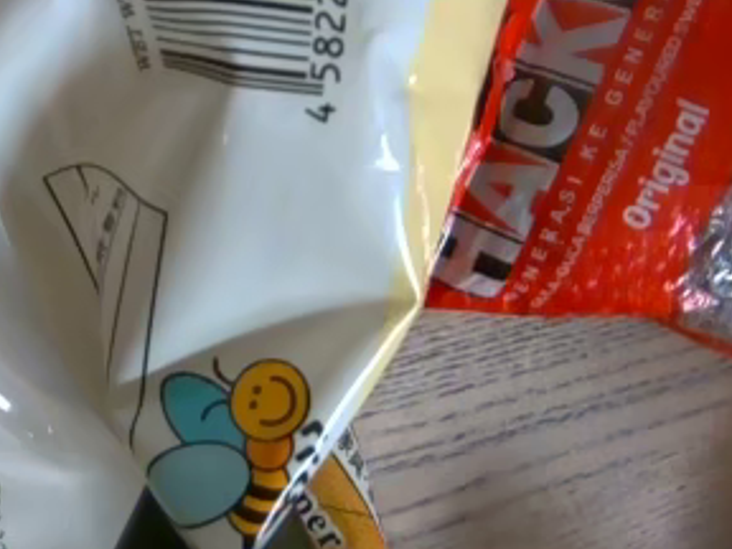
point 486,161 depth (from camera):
197 mm
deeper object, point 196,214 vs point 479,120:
point 479,120
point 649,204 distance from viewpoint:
198 mm
